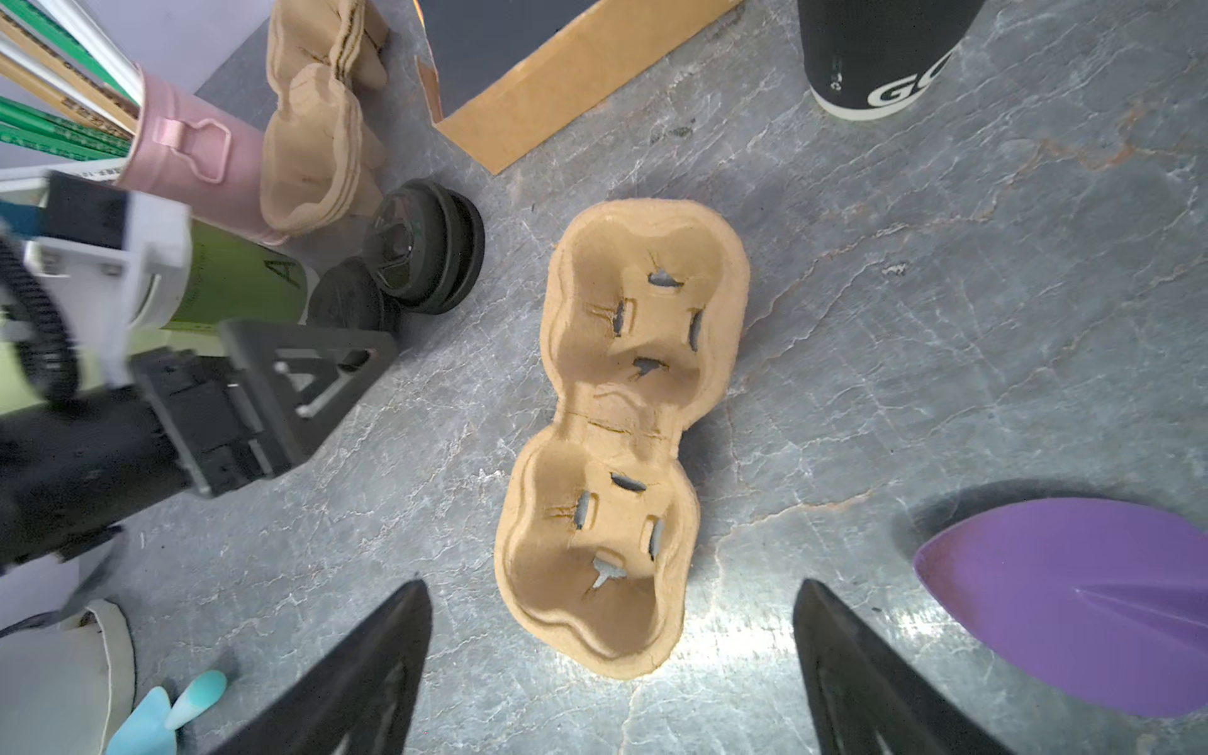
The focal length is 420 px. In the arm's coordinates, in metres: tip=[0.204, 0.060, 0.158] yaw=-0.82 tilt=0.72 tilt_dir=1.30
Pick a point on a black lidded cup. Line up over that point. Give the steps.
Black lidded cup: at (876, 52)
Where the gripper would land: (720, 498)
Offset right in the image ≈ 0.077 m
Offset up in the image ≈ 0.176 m
Image right, in the arm's axes = (cos(yaw), sin(yaw)) = (cos(-0.82), sin(-0.82)) = (0.682, -0.731)
Image up, in the arm's axes = (-sin(yaw), cos(yaw)) = (0.731, 0.682)
Move = offset right × image right + offset up × image up = 0.077 × (0.682, -0.731) + 0.176 × (0.731, 0.682) = (0.181, 0.064) m
Target = tip + move = (0.204, 0.060) + (0.181, 0.064) = (0.385, 0.124) m
Length of the move = √(0.181² + 0.064²) = 0.192 m
Already lined up (within 0.02 m)? 0.192 ≥ 0.02, so no
